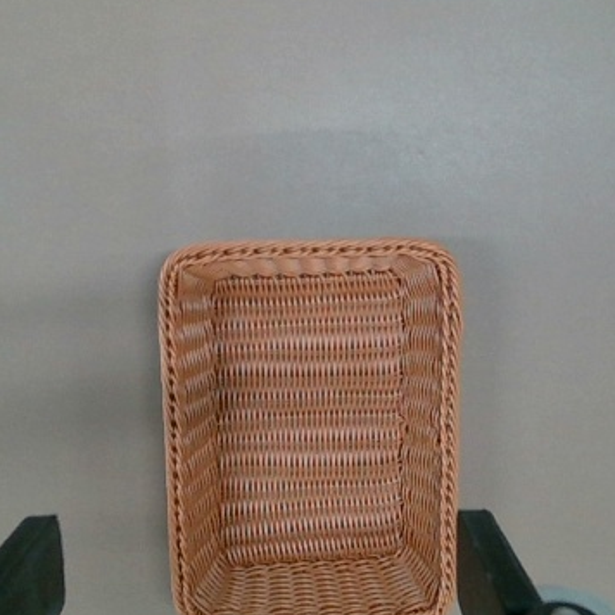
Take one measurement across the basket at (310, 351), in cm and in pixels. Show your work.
Physical size ~ 24.0 cm
Edges: (165, 440), (456, 433)
Apparent size = sqrt((456 - 165)**2 + (440 - 433)**2) = 291 px
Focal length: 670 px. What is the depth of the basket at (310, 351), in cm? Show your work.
Distance = focal length * physical size / apparent size = 670 * 24.0 / 291 = 55.3 cm
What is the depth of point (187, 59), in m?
0.571
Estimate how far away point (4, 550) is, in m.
0.132
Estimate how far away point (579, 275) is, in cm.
59.6
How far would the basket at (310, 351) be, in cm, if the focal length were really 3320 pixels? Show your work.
Distance = focal length * physical size / apparent size = 3320 * 24.0 / 291 = 273.8 cm
